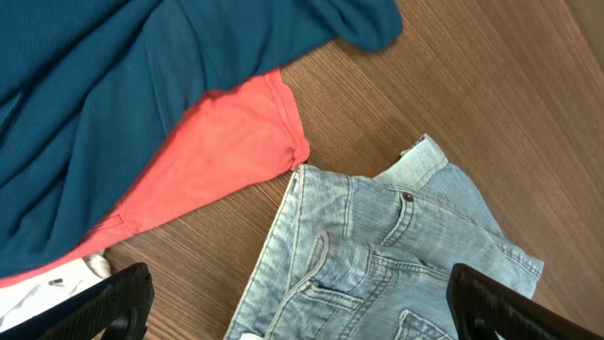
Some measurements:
Comparing the point at (x=85, y=39) and the point at (x=41, y=295), the more distant object is the point at (x=41, y=295).
Seen from the camera, of the point at (x=23, y=105) and the point at (x=209, y=180) the further one is the point at (x=209, y=180).
The range from the camera to the point at (x=528, y=22) is 32.3 cm.
Looking through the camera, the point at (x=96, y=294) is about 7.2 cm away.
The point at (x=562, y=314) is at a depth of 37.5 cm.
The straight-line distance between the point at (x=85, y=39) and the point at (x=528, y=22) is 40.3 cm.
